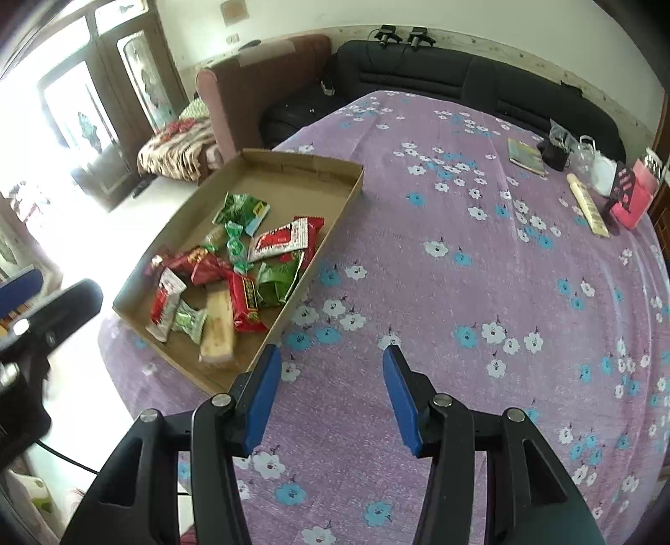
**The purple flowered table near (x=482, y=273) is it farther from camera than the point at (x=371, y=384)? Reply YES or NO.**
YES

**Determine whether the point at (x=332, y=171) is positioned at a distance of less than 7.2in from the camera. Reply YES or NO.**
NO

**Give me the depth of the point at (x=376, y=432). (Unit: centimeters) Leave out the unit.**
17.6

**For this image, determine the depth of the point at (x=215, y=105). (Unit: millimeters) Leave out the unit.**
958

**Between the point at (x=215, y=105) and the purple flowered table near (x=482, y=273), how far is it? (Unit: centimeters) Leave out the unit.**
134.5

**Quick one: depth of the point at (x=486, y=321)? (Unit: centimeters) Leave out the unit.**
21.3

